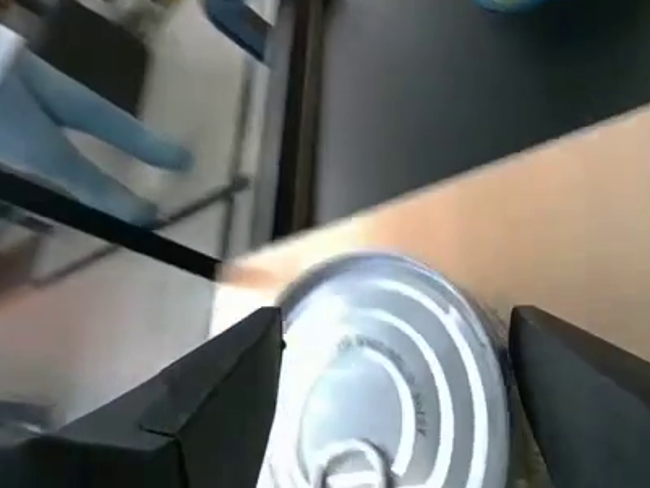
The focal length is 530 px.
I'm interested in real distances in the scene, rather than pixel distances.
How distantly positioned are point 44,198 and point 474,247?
0.524 feet

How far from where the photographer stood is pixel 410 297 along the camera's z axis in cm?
11.5

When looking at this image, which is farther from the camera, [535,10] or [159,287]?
[159,287]

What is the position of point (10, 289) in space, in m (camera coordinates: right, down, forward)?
(-2.140, 0.310, 3.690)

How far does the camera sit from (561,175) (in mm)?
137

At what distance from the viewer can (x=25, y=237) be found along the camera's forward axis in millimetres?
3886

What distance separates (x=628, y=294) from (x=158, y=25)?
3864 mm

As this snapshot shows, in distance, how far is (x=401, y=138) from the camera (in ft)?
0.836

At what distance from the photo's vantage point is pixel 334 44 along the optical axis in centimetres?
32.8

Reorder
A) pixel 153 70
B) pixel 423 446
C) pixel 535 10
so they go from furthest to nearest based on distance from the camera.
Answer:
pixel 153 70 > pixel 535 10 > pixel 423 446

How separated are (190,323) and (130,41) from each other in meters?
2.106

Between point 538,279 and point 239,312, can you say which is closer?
point 538,279

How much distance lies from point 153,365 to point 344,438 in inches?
83.61

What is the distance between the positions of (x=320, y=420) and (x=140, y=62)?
3.532 meters

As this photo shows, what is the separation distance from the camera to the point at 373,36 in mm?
302

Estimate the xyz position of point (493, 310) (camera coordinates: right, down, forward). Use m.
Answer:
(0.045, 0.018, 0.137)

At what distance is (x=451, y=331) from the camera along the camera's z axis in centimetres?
10.7

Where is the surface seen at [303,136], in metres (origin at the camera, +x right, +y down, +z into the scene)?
(-0.012, -0.063, 0.309)

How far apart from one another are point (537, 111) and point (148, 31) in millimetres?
3843

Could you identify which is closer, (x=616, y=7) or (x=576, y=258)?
(x=576, y=258)

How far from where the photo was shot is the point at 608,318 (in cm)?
11.7

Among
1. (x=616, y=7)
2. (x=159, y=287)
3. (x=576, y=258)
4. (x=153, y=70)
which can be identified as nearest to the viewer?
(x=576, y=258)

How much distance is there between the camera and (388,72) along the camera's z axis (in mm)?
280
